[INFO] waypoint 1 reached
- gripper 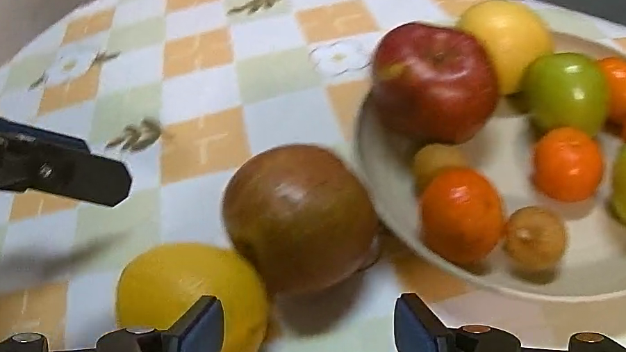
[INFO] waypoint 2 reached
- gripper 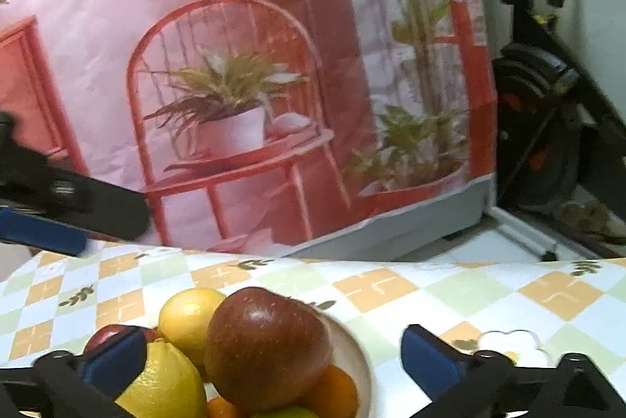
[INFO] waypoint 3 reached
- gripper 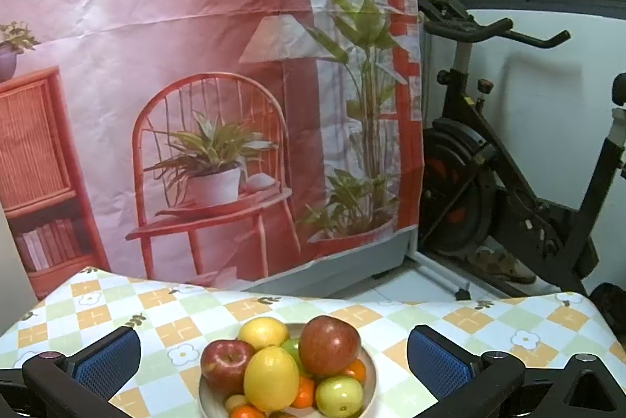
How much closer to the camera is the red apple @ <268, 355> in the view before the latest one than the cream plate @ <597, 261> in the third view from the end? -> 1.3 inches
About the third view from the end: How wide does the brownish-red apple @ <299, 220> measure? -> 2.1 inches
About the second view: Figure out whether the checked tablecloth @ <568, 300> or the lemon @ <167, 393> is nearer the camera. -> the lemon
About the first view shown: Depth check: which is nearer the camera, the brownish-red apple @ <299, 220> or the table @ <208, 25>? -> the brownish-red apple
